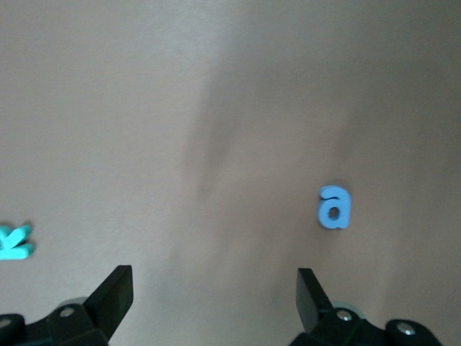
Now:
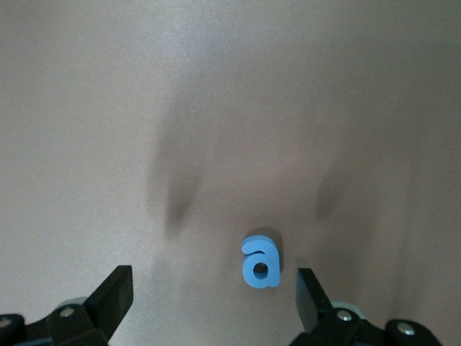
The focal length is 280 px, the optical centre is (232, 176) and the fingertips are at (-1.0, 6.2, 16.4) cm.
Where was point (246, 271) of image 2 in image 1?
[322, 213]
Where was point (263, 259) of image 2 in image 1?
[338, 203]
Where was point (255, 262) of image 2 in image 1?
[330, 206]
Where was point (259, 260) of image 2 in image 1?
[334, 205]
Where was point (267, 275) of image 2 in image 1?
[339, 218]
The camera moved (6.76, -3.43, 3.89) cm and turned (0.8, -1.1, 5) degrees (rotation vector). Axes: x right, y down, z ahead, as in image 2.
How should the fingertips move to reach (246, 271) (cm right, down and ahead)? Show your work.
In image 1: (322, 213)
Lens distortion: small
Corrected for the turn = (322, 213) rotated by (-0.8, 1.1, -5) degrees = (331, 209)
Disparity in x = 331 − 246 = 85 px
Pixels from centre = 331 − 232 = 99 px
Depth = (focal length × move right − pixels from centre × move ahead) ÷ disparity = (280 × 6.76 − 99 × 3.89) ÷ 85 = (1892.8 − 385.11) ÷ 85 = 1507.69 ÷ 85 = 17.7 cm
Right of the camera = (x − centre x) × depth ÷ focal length = (246 − 232) × 17.7 ÷ 280 = 0.9 cm
Down from the camera = (y − centre y) × depth ÷ focal length = (271 − 176) × 17.7 ÷ 280 = 6.0 cm
From the fingertips = (right, down, depth) − fingertips = (0.9, 6.0, 17.7) − (-1.0, 6.2, 16.4) = (1.9, -0.2, 1.3) cm
Between the fingers? maybe
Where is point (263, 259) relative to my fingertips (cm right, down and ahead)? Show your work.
In image 1: (338, 203)
Lens distortion: small
Corrected for the turn = (338, 203) rotated by (-0.8, 1.1, -5) degrees = (346, 198)
Disparity in x = 346 − 263 = 83 px
Pixels from centre = 346 − 232 = 114 px
Depth = (focal length × move right − pixels from centre × move ahead) ÷ disparity = (280 × 6.76 − 114 × 3.89) ÷ 83 = (1892.8 − 443.46) ÷ 83 = 1449.34 ÷ 83 = 17.5 cm
Right of the camera = (x − centre x) × depth ÷ focal length = (263 − 232) × 17.5 ÷ 280 = 1.9 cm
Down from the camera = (y − centre y) × depth ÷ focal length = (259 − 176) × 17.5 ÷ 280 = 5.2 cm
From the fingertips = (right, down, depth) − fingertips = (1.9, 5.2, 17.5) − (-1.0, 6.2, 16.4) = (2.9, -1.0, 1.1) cm
Between the fingers? maybe
